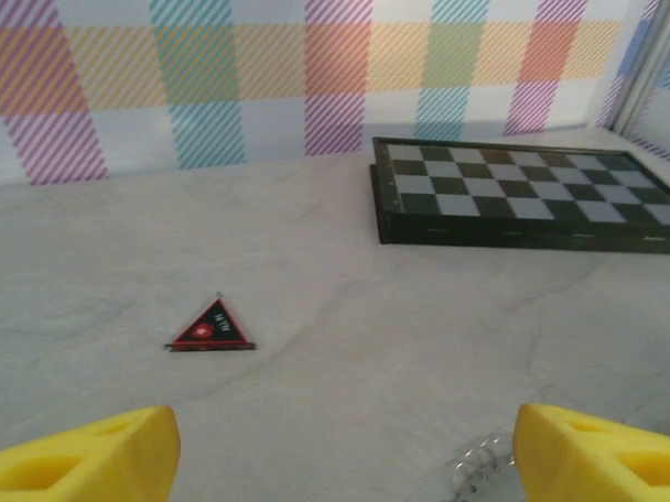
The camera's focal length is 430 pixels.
**left/right distance from the fingertips to the red triangle near [213, 328]
Measure in cm. Tell me briefly.**
Roughly 10.5 centimeters left for the red triangle near [213, 328].

**left/right distance from the fingertips to the chessboard near [525, 198]
Measure in cm. Tell me briefly.**
Roughly 20.2 centimeters right for the chessboard near [525, 198].

**How far to go forward till I'm level with the chessboard near [525, 198]? Measure in cm. Tell me briefly.**
Around 39.1 centimeters forward.

**How far ahead of the fingertips, along the gripper's axis, is the red triangle near [213, 328]? Measure in cm. Tell me briefly.**
Around 22.6 centimeters to go.

